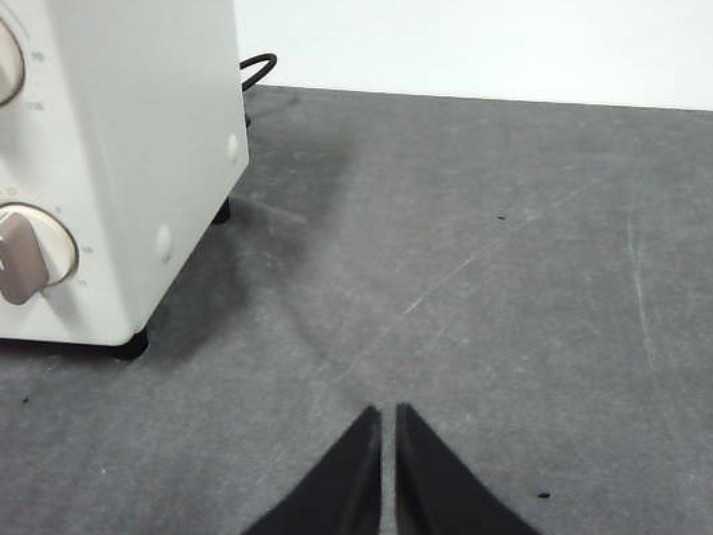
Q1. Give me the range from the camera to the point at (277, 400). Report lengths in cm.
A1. 28 centimetres, roughly.

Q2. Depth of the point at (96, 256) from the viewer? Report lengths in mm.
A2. The depth is 247 millimetres.

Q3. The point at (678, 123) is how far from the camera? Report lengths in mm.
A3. About 620 millimetres.

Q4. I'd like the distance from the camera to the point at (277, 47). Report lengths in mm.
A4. Maybe 670 millimetres.

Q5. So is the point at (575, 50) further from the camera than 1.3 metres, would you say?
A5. no

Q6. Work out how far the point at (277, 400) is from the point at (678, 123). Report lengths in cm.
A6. My estimate is 55 centimetres.

